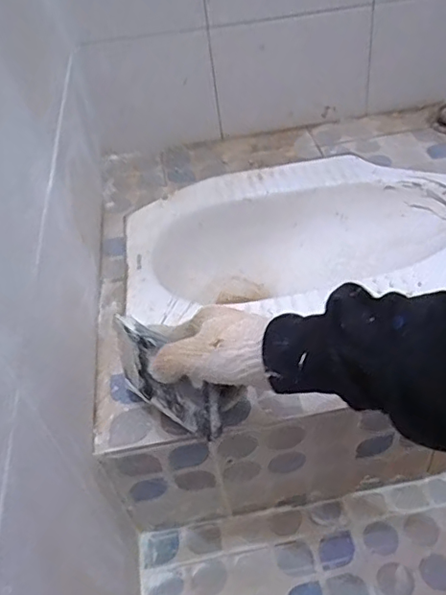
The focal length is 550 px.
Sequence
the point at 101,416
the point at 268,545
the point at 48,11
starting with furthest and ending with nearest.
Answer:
the point at 48,11 → the point at 268,545 → the point at 101,416

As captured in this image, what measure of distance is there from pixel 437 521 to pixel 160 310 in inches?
16.32

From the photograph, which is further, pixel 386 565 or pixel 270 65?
pixel 270 65

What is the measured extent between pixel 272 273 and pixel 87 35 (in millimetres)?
412

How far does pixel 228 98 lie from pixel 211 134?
6.5 cm

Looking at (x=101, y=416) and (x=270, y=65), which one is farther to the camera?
(x=270, y=65)

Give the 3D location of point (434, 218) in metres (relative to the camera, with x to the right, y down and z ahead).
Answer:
(0.295, -0.109, 0.751)

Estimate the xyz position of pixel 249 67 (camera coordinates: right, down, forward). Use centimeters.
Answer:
(4.4, -35.2, 88.1)

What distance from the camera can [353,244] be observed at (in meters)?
0.789

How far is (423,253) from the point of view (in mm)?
749

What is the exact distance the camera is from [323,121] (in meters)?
0.945

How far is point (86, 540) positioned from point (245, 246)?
0.482 meters

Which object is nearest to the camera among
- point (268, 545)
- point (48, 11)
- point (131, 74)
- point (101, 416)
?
point (101, 416)

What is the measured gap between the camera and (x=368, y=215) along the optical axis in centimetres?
78.7

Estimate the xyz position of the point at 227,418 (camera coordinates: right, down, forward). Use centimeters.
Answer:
(0.5, 11.9, 53.0)

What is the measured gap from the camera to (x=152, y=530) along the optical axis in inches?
25.29

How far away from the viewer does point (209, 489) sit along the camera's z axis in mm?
596

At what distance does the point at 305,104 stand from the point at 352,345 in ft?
2.155

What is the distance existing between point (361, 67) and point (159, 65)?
1.053ft

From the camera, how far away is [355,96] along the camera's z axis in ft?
3.041

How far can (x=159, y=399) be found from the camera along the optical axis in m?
0.513

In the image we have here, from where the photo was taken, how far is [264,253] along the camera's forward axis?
32.29 inches

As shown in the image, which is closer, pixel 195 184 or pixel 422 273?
pixel 422 273
